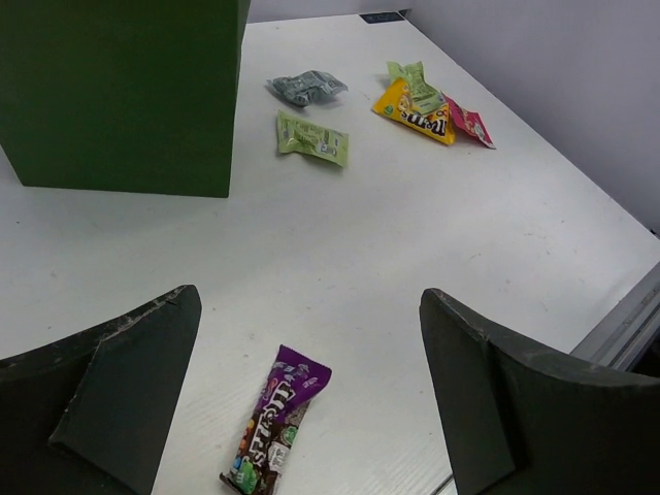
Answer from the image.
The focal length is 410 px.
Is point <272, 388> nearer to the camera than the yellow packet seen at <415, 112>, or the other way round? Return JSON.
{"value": "point <272, 388>"}
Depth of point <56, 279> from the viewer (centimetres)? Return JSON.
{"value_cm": 37.0}
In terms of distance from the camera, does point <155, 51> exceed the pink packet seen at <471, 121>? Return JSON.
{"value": false}
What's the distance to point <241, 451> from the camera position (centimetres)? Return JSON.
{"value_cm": 31.3}
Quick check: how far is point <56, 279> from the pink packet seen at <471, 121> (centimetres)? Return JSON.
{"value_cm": 62.2}
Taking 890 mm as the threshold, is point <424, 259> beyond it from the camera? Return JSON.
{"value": false}
